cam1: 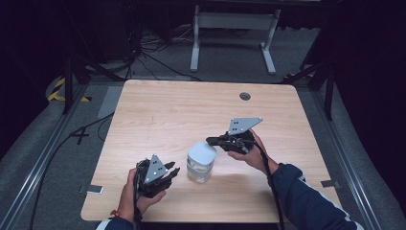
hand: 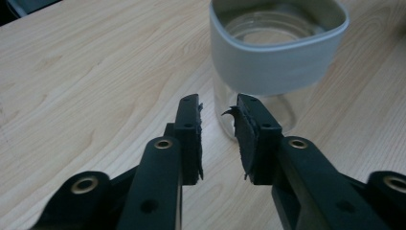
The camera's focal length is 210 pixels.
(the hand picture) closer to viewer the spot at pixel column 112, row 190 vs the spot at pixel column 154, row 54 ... The spot at pixel column 112, row 190
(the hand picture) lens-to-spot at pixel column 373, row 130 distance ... 18.7cm
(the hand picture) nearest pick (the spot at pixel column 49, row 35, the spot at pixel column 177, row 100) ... The spot at pixel column 177, row 100
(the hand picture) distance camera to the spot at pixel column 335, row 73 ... 23.3cm
